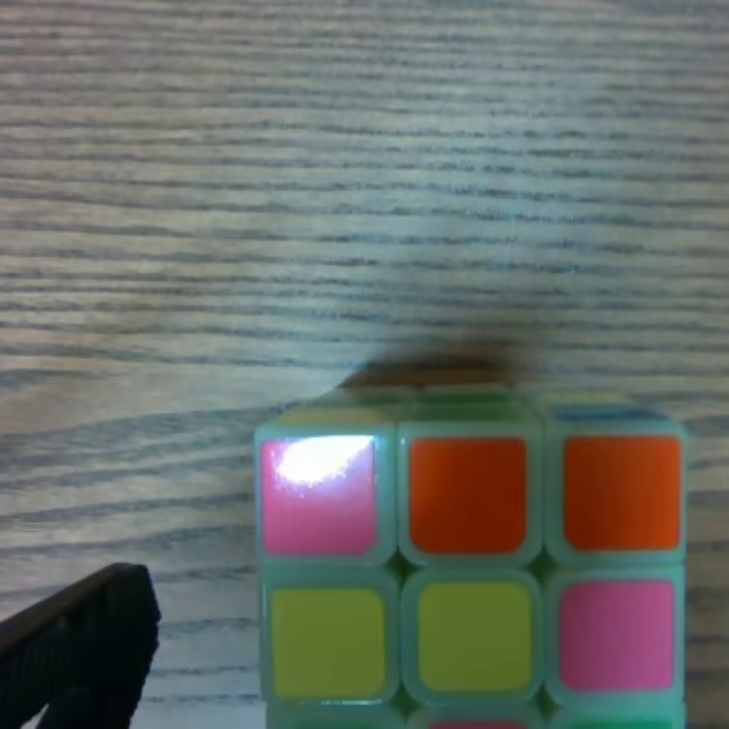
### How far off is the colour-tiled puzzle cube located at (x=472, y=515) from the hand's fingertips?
About 20 mm straight-line.

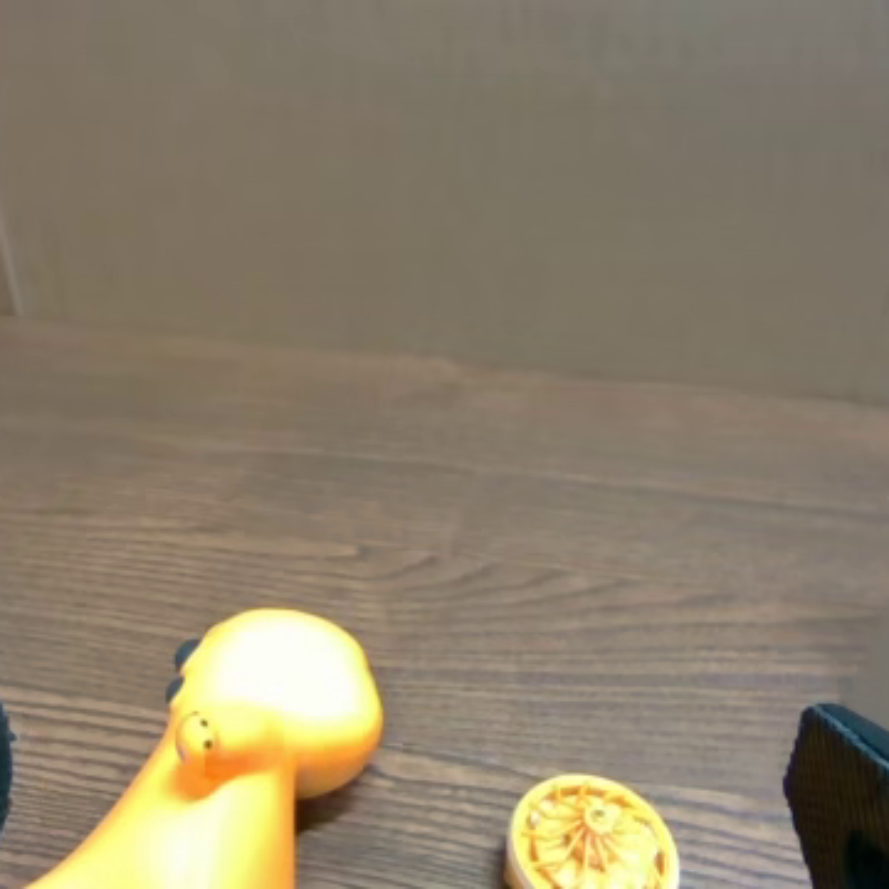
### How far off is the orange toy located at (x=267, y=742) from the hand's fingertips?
About 143 mm straight-line.

